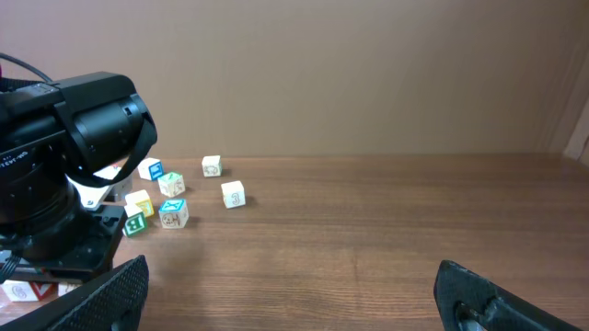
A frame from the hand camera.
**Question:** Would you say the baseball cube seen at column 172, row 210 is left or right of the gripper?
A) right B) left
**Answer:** B

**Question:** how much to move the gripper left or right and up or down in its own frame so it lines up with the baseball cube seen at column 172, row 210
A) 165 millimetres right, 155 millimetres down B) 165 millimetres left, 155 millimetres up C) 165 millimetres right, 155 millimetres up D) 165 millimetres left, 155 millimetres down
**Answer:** D

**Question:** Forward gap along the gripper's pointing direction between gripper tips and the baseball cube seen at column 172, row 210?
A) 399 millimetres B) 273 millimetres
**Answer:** B

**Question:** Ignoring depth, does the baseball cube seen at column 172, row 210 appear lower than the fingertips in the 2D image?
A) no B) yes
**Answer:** A

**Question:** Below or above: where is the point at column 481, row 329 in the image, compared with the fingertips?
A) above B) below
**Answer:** B

